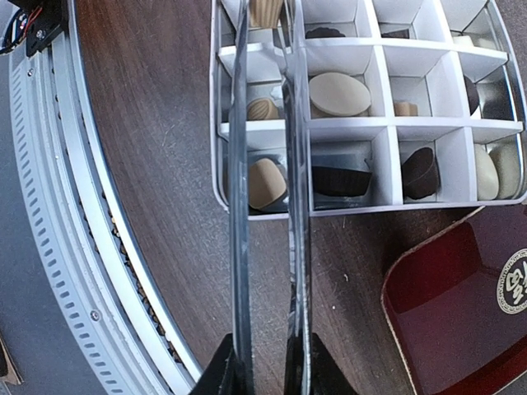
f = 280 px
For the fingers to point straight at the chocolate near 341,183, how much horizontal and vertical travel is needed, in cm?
right: 3.8 and up: 3.4
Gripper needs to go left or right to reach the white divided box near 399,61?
right
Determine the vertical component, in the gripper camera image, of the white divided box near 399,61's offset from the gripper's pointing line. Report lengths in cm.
up: 10.4
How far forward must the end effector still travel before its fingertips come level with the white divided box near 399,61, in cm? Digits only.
10.1
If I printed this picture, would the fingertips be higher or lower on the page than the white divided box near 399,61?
lower
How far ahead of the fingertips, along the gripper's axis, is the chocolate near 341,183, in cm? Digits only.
7.7
